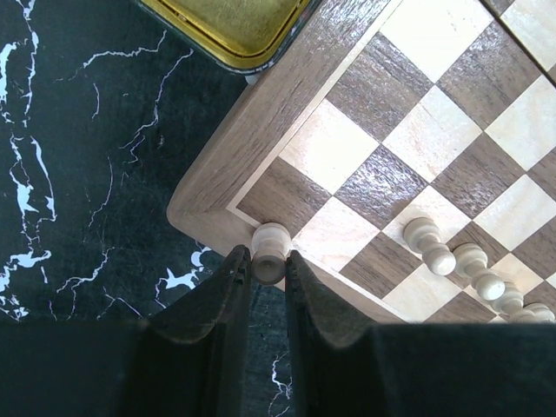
Question: distance camera point column 31, row 71
Use centimeters.
Answer: About 16 cm.

Question: So how far away from us is point column 323, row 150 in this picture (centimeters)?
Answer: About 15 cm.

Question: Depth estimate for point column 98, row 97, please. Use centimeters.
Answer: About 16 cm.

Question: From where this photo was taken, how far away is point column 348, row 135 (centimeters)?
Answer: About 15 cm.

Question: Which is closer to where the photo was taken from, point column 31, row 49 or point column 130, row 228?
Answer: Point column 31, row 49.

